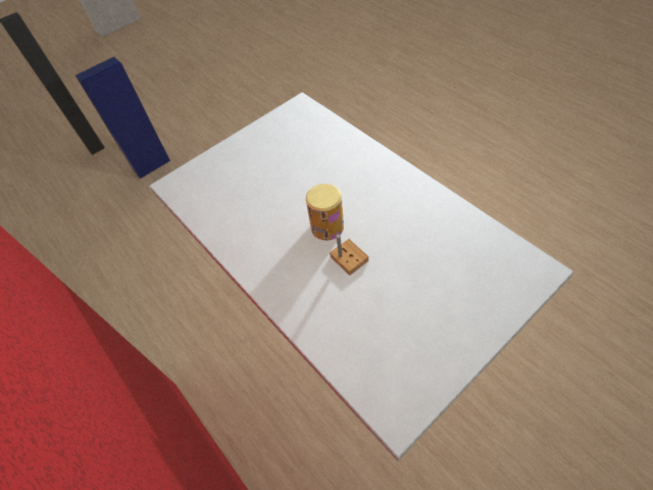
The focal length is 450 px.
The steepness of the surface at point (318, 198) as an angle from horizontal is 0 degrees.
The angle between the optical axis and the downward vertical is 35 degrees.
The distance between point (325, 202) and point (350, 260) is 13 cm.
